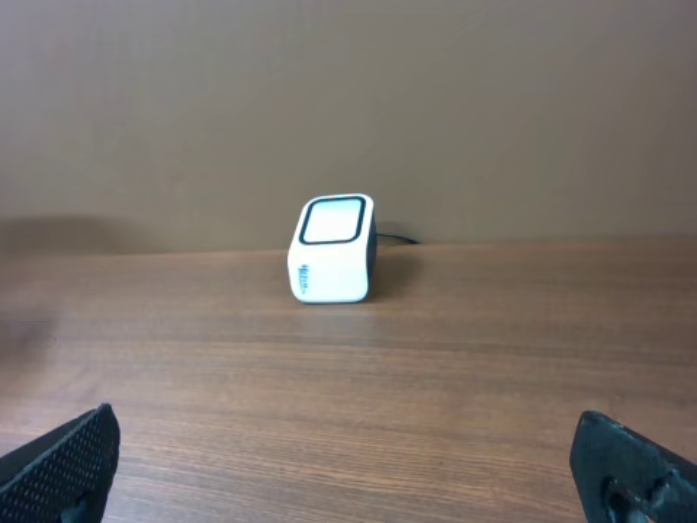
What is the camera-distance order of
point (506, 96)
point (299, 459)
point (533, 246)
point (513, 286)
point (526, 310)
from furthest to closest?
point (533, 246) → point (506, 96) → point (513, 286) → point (526, 310) → point (299, 459)

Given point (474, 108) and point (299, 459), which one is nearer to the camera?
point (299, 459)

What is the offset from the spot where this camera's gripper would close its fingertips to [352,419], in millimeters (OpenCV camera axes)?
(4, 87, 269)

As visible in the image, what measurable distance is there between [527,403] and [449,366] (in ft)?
0.24

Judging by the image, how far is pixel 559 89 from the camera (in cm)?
52.2

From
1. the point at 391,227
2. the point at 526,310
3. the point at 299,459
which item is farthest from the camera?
the point at 391,227

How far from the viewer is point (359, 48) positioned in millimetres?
555

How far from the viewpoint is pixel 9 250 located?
85.3 cm

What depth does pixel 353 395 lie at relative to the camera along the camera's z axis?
38.8cm

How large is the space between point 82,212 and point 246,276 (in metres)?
0.35

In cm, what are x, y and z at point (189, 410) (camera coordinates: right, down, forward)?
(-13.6, 12.7, 40.1)

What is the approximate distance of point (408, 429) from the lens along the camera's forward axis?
1.136 feet

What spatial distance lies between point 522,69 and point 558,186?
5.74 inches

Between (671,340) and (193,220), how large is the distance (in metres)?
0.62

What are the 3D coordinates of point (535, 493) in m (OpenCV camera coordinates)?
(0.113, 0.140, 0.284)

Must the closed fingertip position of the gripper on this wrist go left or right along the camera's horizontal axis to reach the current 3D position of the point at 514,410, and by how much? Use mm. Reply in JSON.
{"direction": "right", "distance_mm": 124}

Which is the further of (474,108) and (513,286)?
(474,108)

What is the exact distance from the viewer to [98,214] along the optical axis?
76.4 centimetres

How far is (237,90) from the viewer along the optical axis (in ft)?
2.02

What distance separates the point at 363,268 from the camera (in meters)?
0.51

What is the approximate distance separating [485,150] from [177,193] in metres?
0.45

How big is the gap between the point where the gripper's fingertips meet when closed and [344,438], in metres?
0.27

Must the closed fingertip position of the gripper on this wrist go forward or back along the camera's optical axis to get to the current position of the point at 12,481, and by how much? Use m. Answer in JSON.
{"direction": "back", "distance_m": 0.030}

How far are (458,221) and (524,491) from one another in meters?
0.39

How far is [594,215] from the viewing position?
574mm

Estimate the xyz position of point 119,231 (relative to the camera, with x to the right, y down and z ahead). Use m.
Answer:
(-0.376, -0.049, 0.770)

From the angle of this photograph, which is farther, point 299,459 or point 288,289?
point 288,289
